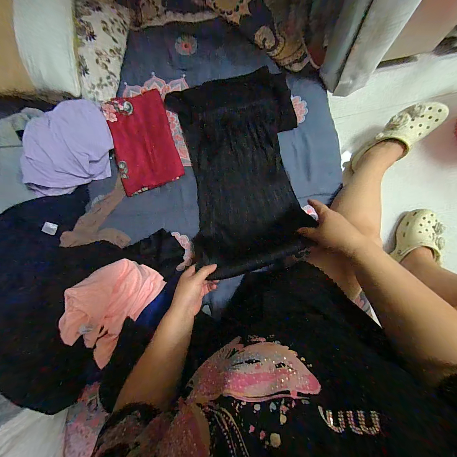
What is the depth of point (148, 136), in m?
0.606
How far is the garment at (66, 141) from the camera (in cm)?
60.3
